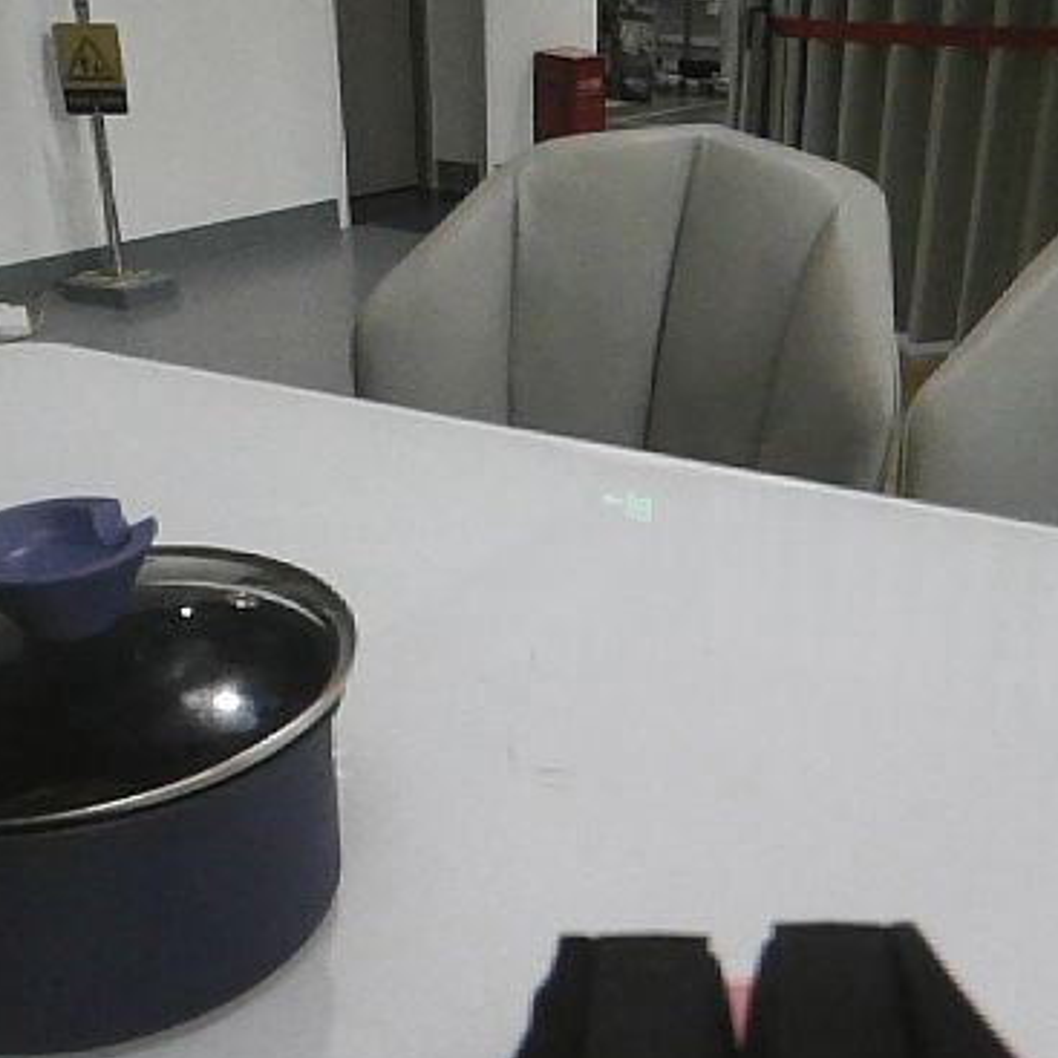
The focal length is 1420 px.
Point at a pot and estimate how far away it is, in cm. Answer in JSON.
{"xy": [64, 782], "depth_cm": 42.7}
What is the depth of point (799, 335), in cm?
115.5
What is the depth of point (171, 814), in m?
0.403
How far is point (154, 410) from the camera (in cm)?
100.1
